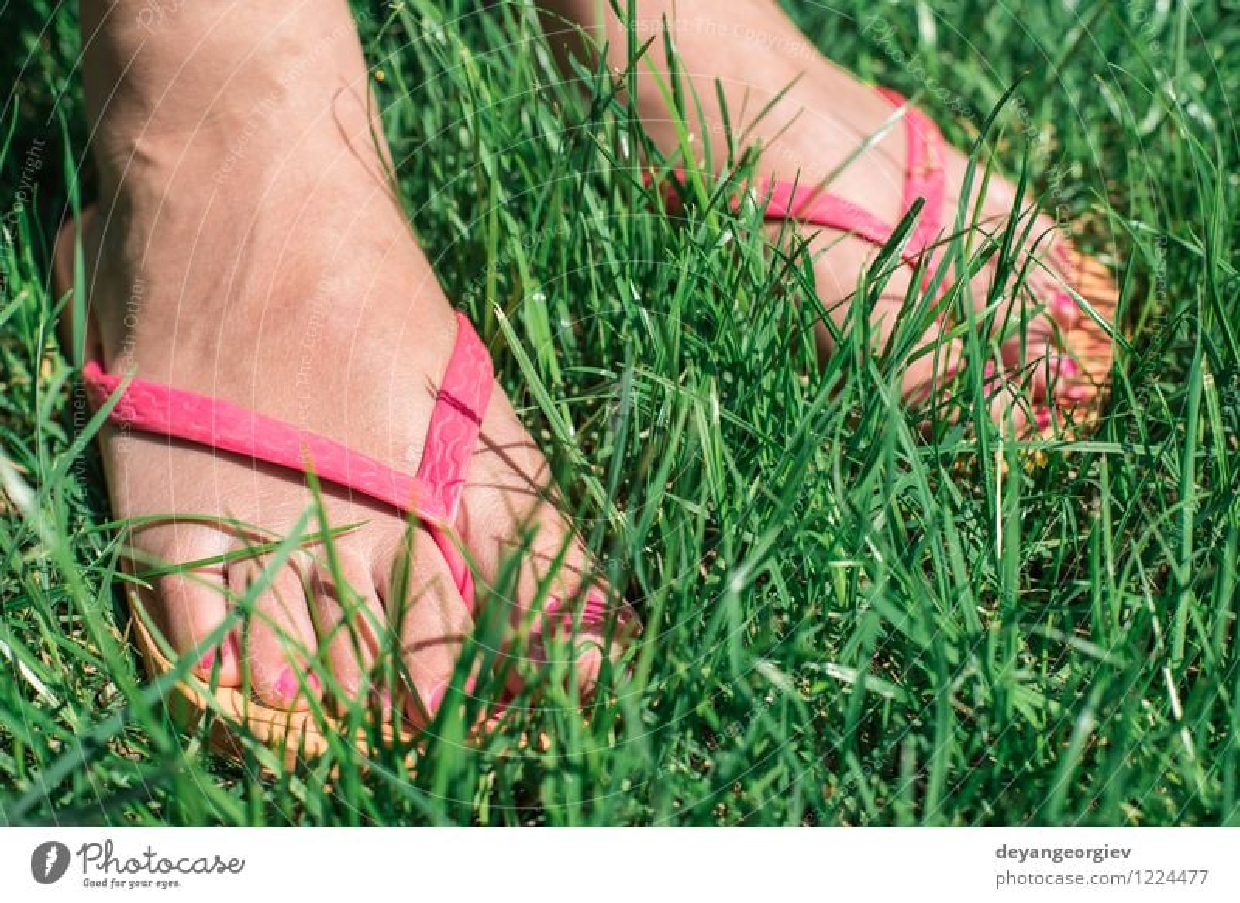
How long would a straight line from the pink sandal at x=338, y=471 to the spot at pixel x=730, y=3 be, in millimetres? approx 166 millimetres
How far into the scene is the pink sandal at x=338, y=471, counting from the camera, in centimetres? About 38 centimetres.
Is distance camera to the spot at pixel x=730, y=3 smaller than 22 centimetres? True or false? false
